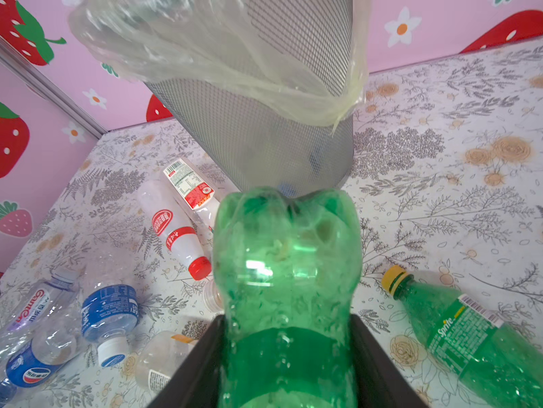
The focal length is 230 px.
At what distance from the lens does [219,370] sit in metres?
0.08

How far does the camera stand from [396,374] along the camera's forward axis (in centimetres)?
6.2

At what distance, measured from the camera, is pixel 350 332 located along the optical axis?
0.08 metres

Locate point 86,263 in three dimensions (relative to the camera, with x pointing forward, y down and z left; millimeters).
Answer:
(487, 111, 367)

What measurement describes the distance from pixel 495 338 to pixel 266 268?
21.3cm

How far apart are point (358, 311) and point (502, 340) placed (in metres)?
0.13

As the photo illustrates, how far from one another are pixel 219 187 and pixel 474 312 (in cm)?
40.8

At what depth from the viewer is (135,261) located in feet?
1.44

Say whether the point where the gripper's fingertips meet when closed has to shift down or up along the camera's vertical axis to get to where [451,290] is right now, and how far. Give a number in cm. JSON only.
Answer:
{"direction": "down", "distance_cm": 2.8}

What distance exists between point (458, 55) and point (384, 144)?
25.0 cm

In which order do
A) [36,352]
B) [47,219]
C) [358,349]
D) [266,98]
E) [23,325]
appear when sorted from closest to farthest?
1. [358,349]
2. [266,98]
3. [36,352]
4. [23,325]
5. [47,219]

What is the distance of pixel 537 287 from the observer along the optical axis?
214 mm

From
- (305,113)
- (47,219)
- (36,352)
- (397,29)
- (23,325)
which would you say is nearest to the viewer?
(305,113)

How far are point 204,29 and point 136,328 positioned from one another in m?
0.39

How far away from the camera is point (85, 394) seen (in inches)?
13.57

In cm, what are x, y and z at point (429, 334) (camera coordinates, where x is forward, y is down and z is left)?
(19.6, 10.9, -14.1)

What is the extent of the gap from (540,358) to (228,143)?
11.99 inches

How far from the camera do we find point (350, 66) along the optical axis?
0.708ft

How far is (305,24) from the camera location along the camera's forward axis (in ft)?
0.51

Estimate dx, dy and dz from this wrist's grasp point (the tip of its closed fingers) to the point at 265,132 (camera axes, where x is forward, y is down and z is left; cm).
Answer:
(13.0, -11.5, 1.1)

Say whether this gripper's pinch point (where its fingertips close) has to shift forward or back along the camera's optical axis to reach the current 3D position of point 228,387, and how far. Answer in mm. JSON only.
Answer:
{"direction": "back", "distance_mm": 21}

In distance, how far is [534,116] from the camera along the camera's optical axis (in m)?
0.30

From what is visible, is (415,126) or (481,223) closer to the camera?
(481,223)

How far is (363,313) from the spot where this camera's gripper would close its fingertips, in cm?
20.8

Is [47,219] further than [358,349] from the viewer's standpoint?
Yes

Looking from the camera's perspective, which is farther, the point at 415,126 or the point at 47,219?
the point at 47,219

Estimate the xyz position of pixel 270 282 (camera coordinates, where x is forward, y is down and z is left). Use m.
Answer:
(0.074, 0.024, 0.000)
